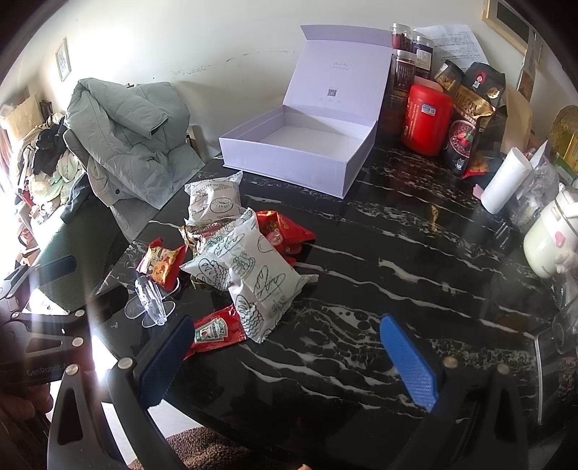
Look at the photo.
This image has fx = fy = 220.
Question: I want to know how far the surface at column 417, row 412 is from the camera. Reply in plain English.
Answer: Approximately 0.133 m.

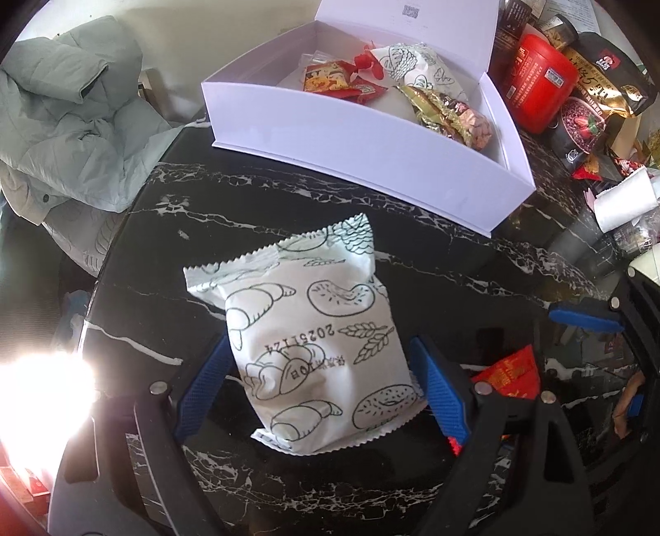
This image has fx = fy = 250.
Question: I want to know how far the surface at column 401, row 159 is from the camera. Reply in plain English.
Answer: Approximately 0.135 m.

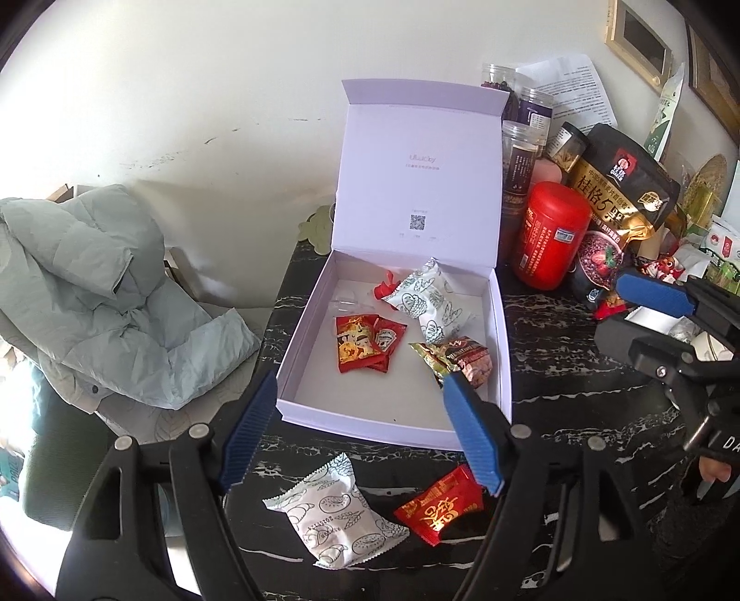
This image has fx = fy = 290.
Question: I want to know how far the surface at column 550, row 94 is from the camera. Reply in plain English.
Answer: Approximately 0.320 m.

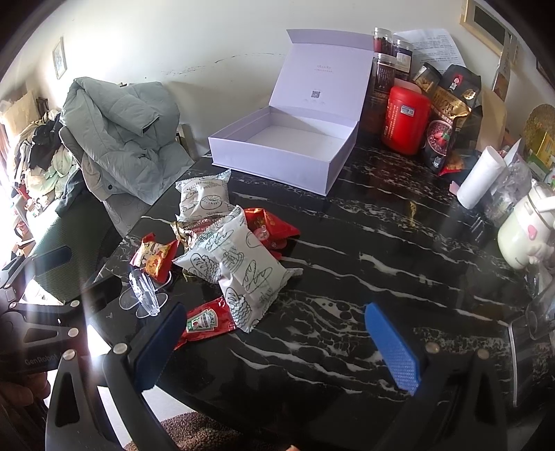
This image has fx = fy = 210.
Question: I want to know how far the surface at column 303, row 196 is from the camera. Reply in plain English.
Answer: Approximately 0.313 m.

